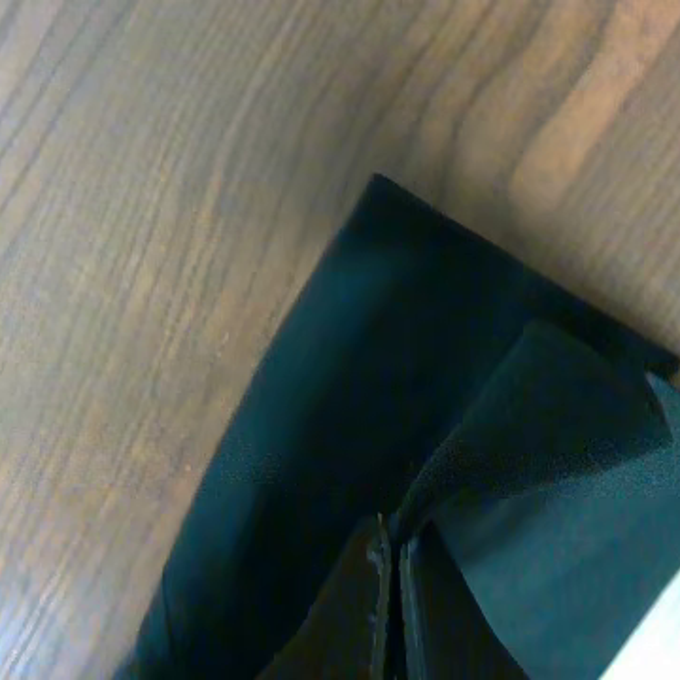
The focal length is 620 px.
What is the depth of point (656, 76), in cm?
18.6
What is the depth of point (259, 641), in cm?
23.6
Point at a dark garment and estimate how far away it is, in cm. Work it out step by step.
Pixel: (446, 371)
Endpoints: (237, 412), (618, 646)
Size in the image = √((618 − 237)² + (646 − 412)²) = 447 px
Actual size ≈ 15.4 cm
Distance from the camera = focal length × actual size ÷ size in the image = 620 × 15.4 ÷ 447 = 21.4 cm
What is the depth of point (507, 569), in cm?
19.5
